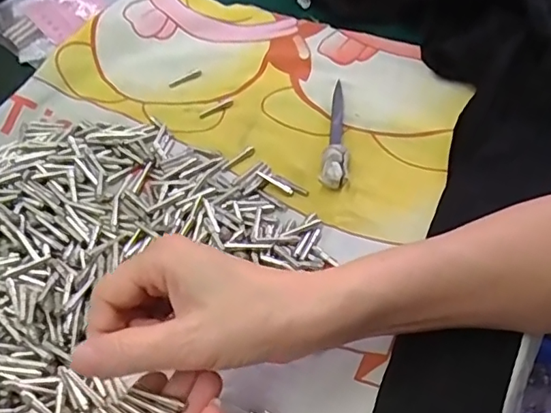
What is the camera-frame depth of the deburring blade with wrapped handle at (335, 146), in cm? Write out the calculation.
Edges: (339, 79), (332, 189)
Physical size across the view ≈ 8.1 cm
Apparent size = √((339 − 332)² + (189 − 79)²) = 110 px
Focal length ≈ 540 px
Distance from the camera = focal length × physical size ÷ apparent size = 540 × 8.1 ÷ 110 = 39.8 cm
